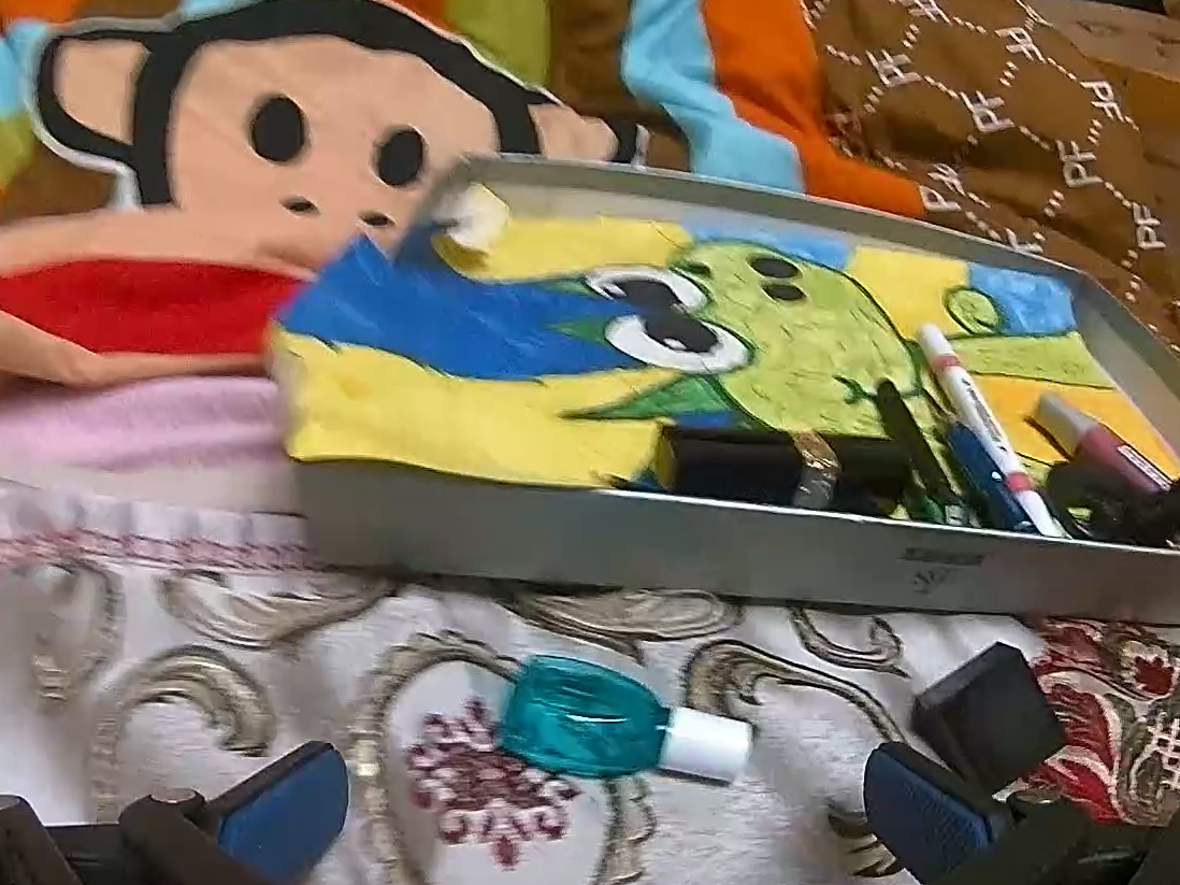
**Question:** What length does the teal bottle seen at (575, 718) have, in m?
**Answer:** It comes to about 0.056 m.

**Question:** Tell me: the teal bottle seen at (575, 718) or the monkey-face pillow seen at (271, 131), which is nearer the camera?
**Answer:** The nearer one is the teal bottle.

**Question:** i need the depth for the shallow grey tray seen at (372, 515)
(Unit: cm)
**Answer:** That's 20.0 cm.

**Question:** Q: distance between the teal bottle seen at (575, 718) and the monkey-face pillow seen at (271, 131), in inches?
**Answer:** It's about 13.1 in.

